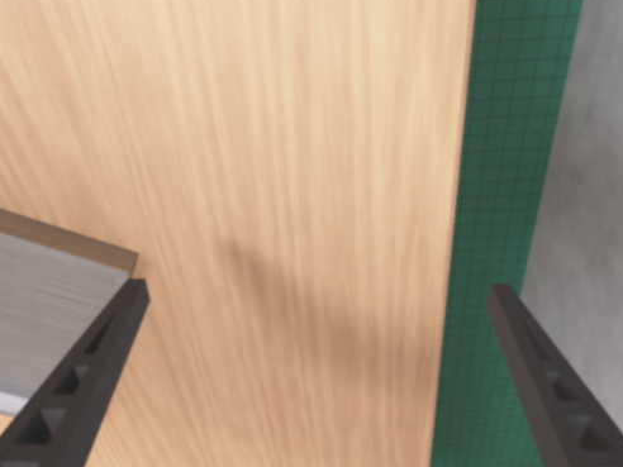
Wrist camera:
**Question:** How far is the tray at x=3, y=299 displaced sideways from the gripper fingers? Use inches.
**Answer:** 4.7 inches to the left

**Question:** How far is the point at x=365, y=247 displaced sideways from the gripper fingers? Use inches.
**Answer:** 0.6 inches to the right

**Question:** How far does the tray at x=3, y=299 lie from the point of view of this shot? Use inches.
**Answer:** 7.5 inches

